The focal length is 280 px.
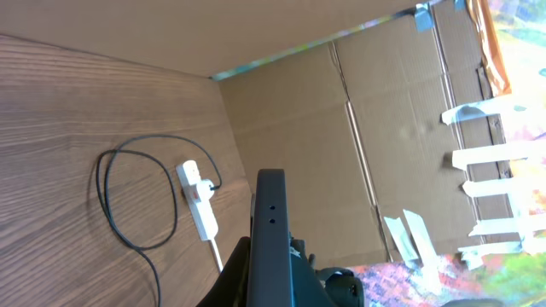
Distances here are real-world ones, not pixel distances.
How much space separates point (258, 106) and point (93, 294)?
2.489 feet

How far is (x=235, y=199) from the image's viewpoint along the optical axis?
942 mm

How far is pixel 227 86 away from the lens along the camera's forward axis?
3.436 feet

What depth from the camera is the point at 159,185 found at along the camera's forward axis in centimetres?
61.9

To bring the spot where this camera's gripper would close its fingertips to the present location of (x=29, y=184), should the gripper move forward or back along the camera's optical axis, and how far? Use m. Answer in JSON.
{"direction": "forward", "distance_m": 0.281}

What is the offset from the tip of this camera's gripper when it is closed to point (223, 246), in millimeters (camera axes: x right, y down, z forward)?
(-145, 234, 702)

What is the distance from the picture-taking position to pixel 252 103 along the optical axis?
1.034 m

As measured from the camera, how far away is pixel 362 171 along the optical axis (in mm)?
970

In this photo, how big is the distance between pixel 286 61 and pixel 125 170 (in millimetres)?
659

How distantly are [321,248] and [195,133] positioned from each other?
0.633 metres

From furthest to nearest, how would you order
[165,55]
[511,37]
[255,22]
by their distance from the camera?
[511,37] → [165,55] → [255,22]

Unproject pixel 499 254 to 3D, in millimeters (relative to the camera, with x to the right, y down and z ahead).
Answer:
(758, 338, 921)

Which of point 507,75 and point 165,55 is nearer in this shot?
point 165,55

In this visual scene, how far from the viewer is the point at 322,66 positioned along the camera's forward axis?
952 mm

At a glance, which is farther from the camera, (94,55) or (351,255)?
(351,255)

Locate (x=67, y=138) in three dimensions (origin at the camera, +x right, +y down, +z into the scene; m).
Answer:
(-0.332, -0.025, 0.443)

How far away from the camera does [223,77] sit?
1.041m

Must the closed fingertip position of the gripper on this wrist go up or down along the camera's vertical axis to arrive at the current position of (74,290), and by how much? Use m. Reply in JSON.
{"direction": "down", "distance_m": 0.163}

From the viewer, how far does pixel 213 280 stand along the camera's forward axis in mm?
717

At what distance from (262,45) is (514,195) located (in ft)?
3.000

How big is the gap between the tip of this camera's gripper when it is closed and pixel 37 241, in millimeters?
426

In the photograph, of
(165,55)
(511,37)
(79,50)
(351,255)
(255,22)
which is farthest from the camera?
(351,255)

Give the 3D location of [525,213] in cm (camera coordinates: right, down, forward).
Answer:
(79.9, 18.9, 86.9)

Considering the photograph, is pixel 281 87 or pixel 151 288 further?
pixel 281 87

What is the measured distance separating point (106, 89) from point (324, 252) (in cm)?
88.8

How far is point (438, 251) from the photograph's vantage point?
95.4 centimetres

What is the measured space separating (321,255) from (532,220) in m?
0.689
